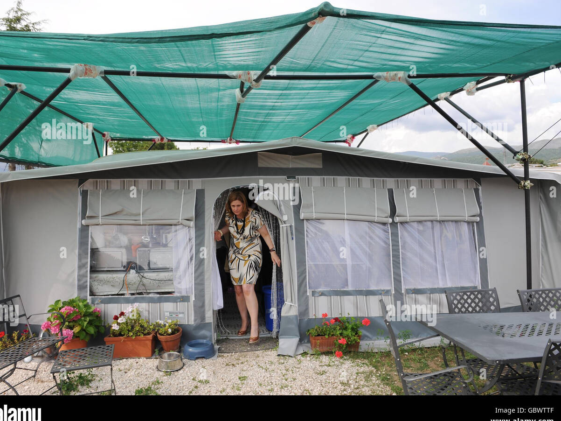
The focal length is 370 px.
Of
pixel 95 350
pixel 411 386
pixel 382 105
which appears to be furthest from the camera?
pixel 382 105

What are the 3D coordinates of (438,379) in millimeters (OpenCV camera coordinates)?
(1050, 1128, 2475)

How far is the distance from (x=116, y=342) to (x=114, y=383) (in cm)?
72

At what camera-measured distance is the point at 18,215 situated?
4.02m

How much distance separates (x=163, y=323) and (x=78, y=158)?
5.41m

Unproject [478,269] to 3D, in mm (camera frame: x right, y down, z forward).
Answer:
(2353, 703, 4444)

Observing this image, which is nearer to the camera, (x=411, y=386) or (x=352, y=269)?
(x=411, y=386)

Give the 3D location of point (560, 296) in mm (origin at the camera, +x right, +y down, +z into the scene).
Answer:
(2545, 778, 3401)

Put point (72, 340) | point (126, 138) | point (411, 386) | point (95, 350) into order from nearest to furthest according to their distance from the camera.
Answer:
1. point (411, 386)
2. point (95, 350)
3. point (72, 340)
4. point (126, 138)

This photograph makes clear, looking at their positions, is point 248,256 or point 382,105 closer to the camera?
point 248,256

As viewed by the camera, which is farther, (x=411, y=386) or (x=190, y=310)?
(x=190, y=310)

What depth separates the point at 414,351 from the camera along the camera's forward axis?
4.05m

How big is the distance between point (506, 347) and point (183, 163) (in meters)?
3.31

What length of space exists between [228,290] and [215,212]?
2085 millimetres

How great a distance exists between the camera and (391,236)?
428cm

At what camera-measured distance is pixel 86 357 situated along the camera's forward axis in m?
2.96

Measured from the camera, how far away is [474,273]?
4438 millimetres

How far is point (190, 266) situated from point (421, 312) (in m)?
2.68

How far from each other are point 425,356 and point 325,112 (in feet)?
12.4

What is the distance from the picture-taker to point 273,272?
14.4 ft

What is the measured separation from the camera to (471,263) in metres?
4.45

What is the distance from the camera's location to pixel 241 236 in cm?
426

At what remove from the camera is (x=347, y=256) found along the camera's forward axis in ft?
13.7
